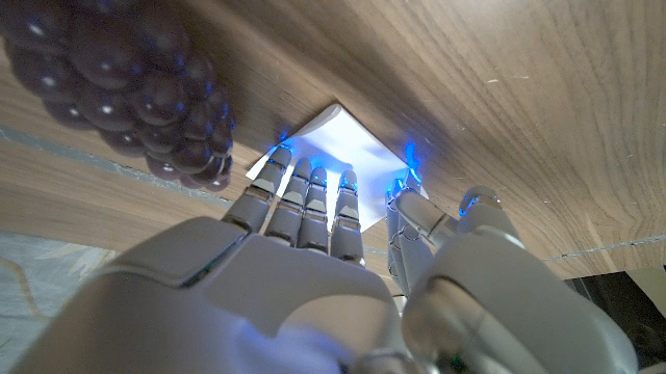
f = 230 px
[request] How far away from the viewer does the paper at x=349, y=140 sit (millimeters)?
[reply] 163 millimetres
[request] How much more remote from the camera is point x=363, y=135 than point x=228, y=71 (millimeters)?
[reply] 31 millimetres
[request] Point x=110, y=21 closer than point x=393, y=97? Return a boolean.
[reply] true
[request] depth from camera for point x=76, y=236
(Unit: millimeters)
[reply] 317 millimetres
